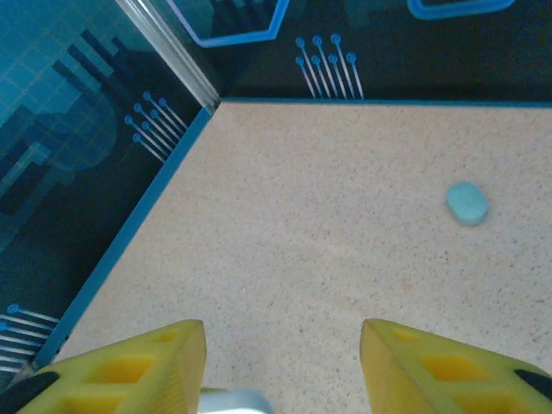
[request] Would lining up on the teal case at (466, 204) mean heading right?
[reply] Yes.
